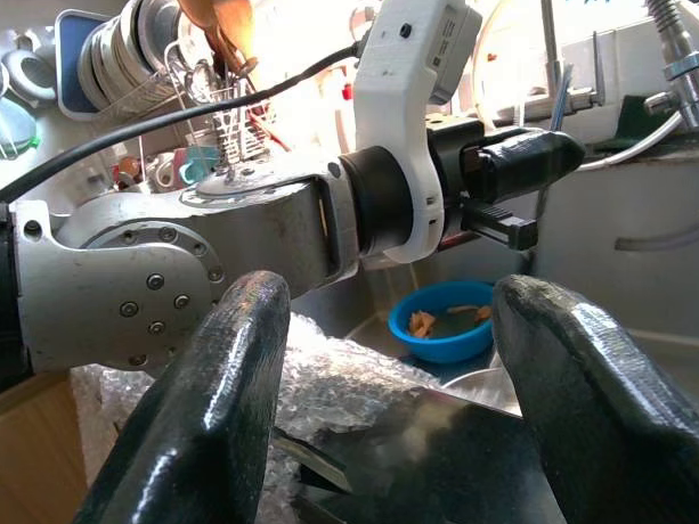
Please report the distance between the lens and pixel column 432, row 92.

0.181 meters

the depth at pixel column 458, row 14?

0.169 meters

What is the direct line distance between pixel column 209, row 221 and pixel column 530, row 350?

0.106 meters

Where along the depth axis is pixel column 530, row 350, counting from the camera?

0.083 meters

